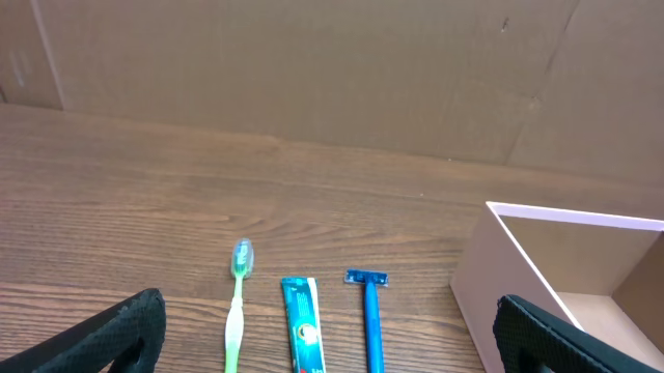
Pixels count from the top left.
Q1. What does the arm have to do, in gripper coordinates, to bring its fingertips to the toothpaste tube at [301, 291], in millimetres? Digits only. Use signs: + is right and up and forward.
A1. (-28, -143, 157)

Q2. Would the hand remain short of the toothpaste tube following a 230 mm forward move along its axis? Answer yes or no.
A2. no

